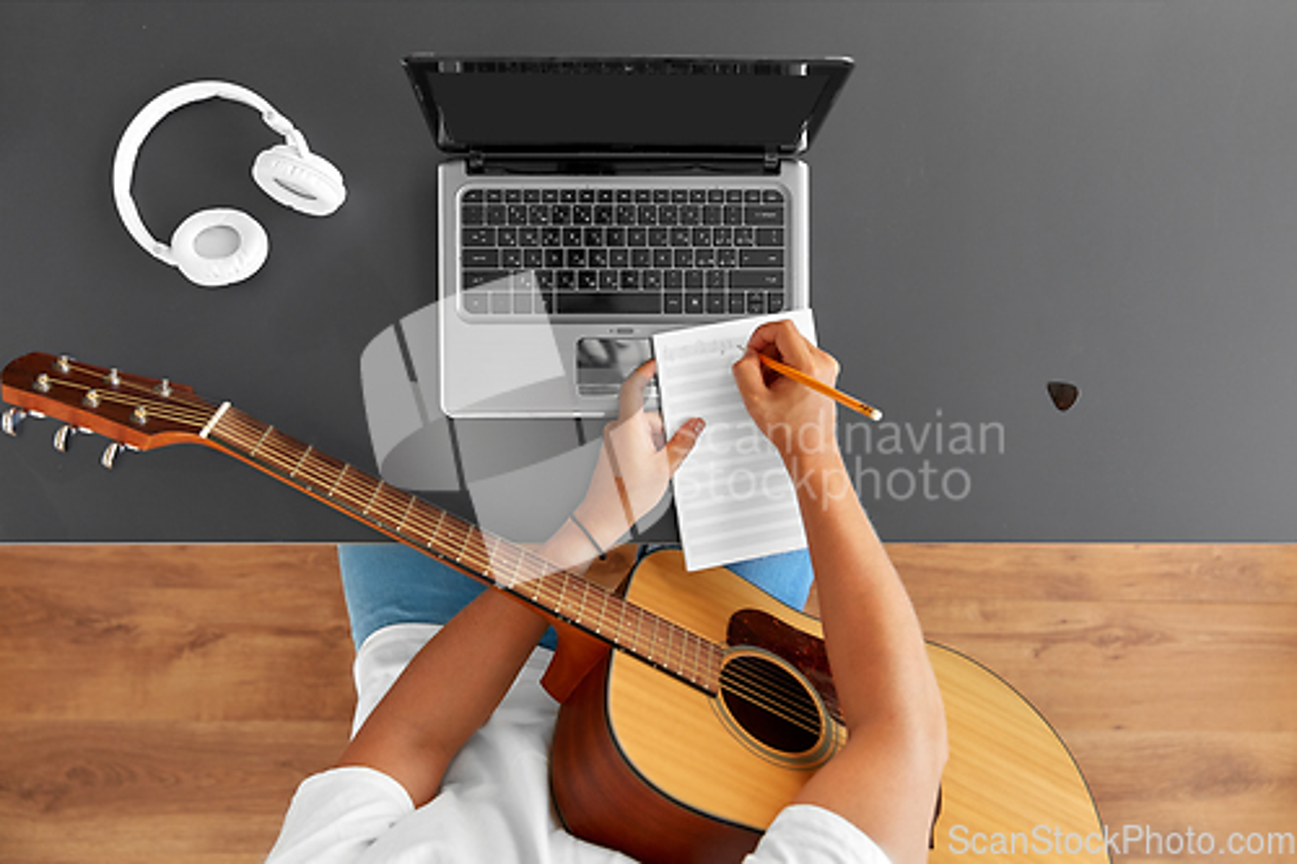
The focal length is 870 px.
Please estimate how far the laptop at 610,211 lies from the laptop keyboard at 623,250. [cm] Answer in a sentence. The vector from the laptop at 610,211 to the laptop keyboard at 623,250 has a length of 3.6 cm.
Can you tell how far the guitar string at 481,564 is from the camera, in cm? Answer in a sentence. Seen from the camera, the guitar string at 481,564 lies at a depth of 73.1 cm.
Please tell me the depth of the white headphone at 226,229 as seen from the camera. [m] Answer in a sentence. The camera sees the white headphone at 226,229 at a depth of 0.755 m.
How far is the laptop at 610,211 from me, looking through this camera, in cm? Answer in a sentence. The laptop at 610,211 has a depth from the camera of 76.9 cm.
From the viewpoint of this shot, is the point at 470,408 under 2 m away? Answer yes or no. Yes.
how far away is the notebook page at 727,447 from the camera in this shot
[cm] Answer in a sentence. Looking through the camera, the notebook page at 727,447 is about 77.6 cm away.
